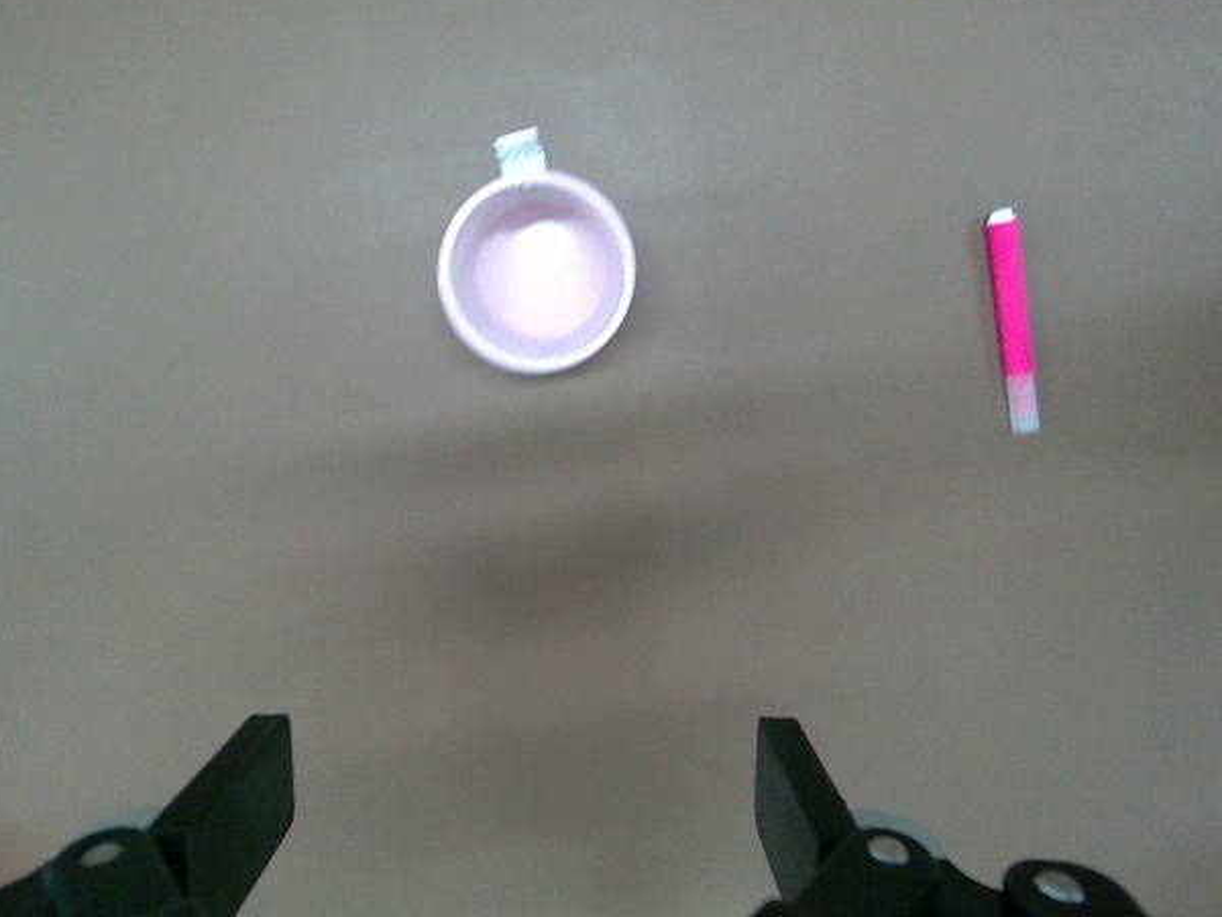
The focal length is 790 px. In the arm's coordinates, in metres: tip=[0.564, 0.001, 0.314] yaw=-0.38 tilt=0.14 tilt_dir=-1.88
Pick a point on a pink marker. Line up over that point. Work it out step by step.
Pink marker: at (1003, 225)
Where the gripper would land: (553, 421)
Gap right in the picture ≈ 0.261 m
Gap up in the picture ≈ 0.110 m
Picture right, in the arm's axes = (cos(yaw), sin(yaw)) = (cos(-0.38), sin(-0.38)) = (0.929, -0.371)
Picture up, in the arm's axes = (-sin(yaw), cos(yaw)) = (0.371, 0.929)
Move = gap right · picture right + gap up · picture up = 0.261 · (0.929, -0.371) + 0.110 · (0.371, 0.929) = (0.283, 0.005) m
Goal = tip + move = (0.564, 0.001) + (0.283, 0.005) = (0.847, 0.006) m
Length of the move = √(0.283² + 0.005²) = 0.283 m
Lined up to begin with (within 0.02 m)? 0.283 ≥ 0.02, so no
